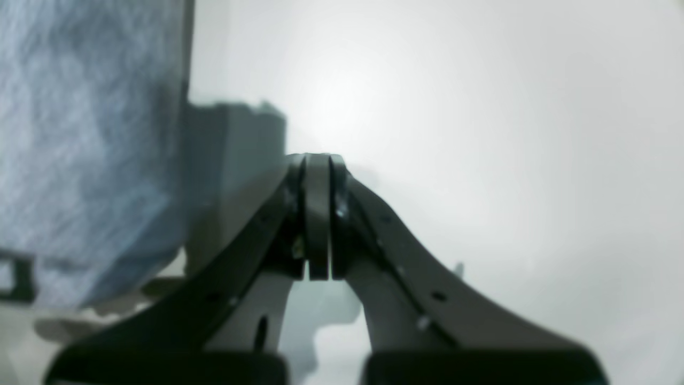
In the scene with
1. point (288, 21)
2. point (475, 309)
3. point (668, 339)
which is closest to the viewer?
point (475, 309)

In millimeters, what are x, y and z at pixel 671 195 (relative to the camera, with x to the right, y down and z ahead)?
(152, 1, 132)

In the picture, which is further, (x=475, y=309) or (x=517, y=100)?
(x=517, y=100)

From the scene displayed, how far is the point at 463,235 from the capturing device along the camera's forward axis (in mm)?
127

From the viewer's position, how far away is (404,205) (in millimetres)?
121

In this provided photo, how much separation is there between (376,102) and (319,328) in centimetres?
10.0

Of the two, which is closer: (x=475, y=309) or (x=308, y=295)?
(x=475, y=309)

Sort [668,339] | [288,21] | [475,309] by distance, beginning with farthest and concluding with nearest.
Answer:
[668,339] > [288,21] > [475,309]

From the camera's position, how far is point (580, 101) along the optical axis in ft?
0.378

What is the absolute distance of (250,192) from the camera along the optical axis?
117 millimetres

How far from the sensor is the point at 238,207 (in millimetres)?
118

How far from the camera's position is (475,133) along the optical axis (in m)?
0.116

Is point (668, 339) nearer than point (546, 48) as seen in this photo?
No

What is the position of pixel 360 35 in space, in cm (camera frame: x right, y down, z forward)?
(0.6, -5.6, 10.4)

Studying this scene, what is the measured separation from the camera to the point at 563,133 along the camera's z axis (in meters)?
0.119

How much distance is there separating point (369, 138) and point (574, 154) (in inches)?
3.43

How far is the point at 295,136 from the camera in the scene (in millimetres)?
112

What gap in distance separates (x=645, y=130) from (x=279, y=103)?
0.499ft

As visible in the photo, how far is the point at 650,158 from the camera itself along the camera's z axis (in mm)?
126

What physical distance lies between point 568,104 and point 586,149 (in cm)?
2.2

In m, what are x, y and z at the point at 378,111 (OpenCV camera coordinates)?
(0.013, -0.031, 0.111)

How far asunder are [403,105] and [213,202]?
8.4 cm

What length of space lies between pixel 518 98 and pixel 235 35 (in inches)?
4.24
